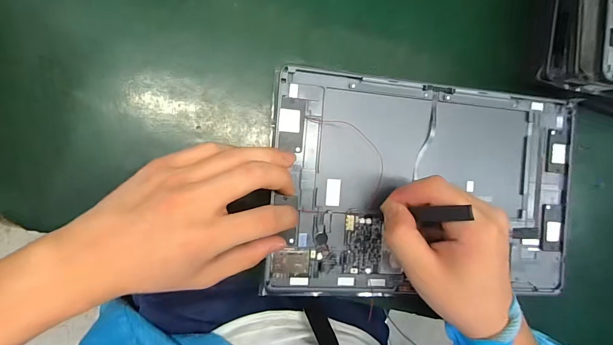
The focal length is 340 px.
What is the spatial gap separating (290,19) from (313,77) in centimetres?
5.8

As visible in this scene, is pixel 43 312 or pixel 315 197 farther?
pixel 315 197

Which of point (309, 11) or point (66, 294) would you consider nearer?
point (66, 294)

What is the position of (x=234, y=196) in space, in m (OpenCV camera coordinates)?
(-0.044, 0.014, 0.208)

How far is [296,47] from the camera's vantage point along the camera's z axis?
28.1 centimetres

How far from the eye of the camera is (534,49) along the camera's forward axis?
0.303 m

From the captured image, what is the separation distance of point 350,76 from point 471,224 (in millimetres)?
137

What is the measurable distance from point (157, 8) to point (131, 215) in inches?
6.45

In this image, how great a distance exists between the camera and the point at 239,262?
0.232 meters

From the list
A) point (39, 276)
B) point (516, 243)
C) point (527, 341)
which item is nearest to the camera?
point (39, 276)

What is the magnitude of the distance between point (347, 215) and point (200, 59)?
167 millimetres

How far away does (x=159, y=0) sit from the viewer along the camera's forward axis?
0.864 feet

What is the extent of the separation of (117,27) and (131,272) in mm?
183

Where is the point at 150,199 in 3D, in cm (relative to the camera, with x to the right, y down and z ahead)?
(-9.1, 1.6, 20.1)

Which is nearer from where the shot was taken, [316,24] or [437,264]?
[437,264]

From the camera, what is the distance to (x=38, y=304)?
0.195 meters

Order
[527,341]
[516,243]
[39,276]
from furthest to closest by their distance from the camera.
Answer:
[516,243]
[527,341]
[39,276]

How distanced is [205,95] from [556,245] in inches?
12.61

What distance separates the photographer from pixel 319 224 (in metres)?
0.265

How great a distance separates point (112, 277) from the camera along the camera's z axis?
0.656 feet

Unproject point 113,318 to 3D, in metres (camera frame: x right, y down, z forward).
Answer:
(-0.228, 0.173, 0.409)

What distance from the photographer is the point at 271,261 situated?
256 millimetres

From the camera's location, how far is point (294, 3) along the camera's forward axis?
11.11 inches
